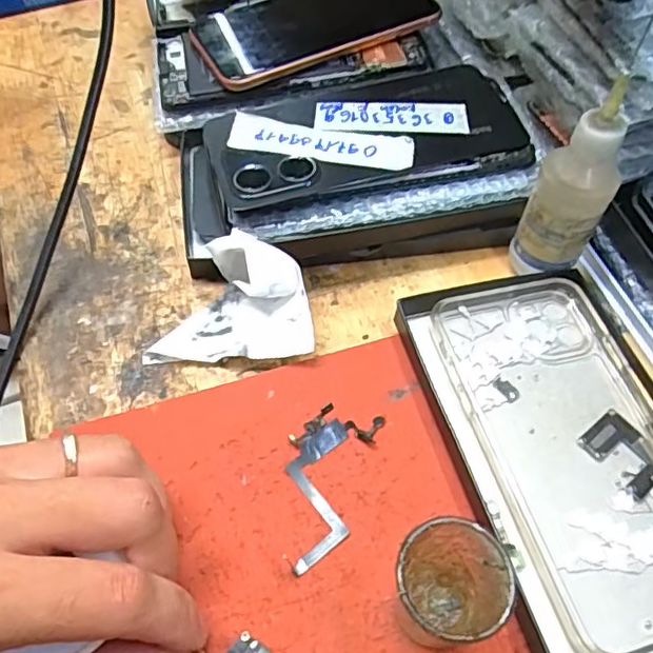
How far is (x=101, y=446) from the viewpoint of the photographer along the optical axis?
21.2 cm

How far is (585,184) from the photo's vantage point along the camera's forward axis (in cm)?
26.7

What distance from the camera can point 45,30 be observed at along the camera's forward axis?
438 mm

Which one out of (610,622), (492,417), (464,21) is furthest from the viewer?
(464,21)

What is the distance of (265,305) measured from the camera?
294 mm

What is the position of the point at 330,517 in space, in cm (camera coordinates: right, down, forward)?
(0.1, 7.7, 24.6)

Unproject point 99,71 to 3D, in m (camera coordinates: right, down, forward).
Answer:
(-0.108, -0.121, 0.288)

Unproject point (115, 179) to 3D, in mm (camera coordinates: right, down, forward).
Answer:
(-124, -86, 357)

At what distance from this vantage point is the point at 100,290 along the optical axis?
0.314 metres

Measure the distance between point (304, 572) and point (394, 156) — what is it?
20.1cm

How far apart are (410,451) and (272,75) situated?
0.231 metres

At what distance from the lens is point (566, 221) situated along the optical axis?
0.278 m

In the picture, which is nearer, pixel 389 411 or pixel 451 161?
pixel 389 411

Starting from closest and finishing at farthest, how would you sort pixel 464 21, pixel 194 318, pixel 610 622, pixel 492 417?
pixel 610 622 < pixel 492 417 < pixel 194 318 < pixel 464 21

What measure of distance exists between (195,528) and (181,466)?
27mm

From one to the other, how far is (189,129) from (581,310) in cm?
24.2

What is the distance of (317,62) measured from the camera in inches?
14.08

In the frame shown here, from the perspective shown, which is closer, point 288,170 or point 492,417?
point 492,417

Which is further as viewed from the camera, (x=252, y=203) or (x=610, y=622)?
(x=252, y=203)

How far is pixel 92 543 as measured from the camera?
0.621ft

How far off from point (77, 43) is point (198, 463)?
0.338 meters

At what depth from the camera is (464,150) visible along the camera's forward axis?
312 mm

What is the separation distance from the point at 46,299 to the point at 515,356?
23.2cm
